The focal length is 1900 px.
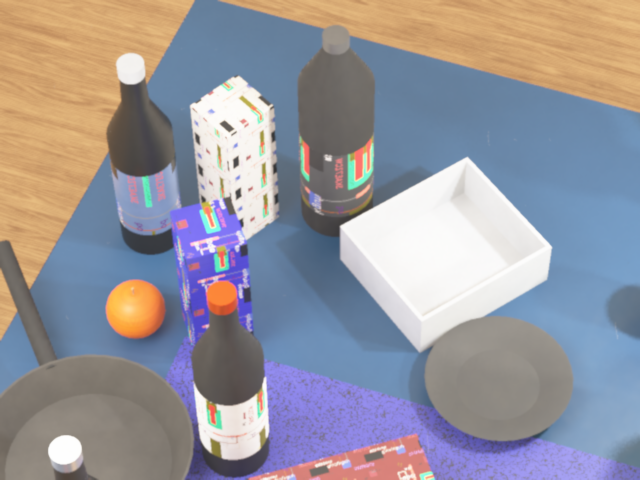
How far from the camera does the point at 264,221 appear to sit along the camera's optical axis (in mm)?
2310

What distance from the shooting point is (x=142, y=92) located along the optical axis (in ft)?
6.892

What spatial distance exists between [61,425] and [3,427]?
0.066m

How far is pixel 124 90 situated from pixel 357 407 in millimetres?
445

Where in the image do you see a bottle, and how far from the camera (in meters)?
[142, 163], 2.156 meters

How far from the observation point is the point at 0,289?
3.016m

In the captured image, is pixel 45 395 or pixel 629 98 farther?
pixel 629 98

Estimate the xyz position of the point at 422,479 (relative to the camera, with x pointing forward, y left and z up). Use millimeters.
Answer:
(2029, -110, -256)

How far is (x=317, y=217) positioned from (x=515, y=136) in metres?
0.294

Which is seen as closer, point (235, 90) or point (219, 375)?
point (219, 375)

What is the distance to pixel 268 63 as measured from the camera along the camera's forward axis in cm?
248.1

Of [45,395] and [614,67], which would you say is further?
[614,67]

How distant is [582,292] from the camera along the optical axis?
2.254 metres

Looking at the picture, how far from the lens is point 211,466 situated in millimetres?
2108

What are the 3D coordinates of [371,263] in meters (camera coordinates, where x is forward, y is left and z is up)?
(2.205, -0.060, -0.027)

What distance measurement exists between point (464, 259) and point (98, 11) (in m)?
1.310

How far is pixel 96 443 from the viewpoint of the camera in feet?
6.994

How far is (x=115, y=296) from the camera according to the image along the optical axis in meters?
2.188
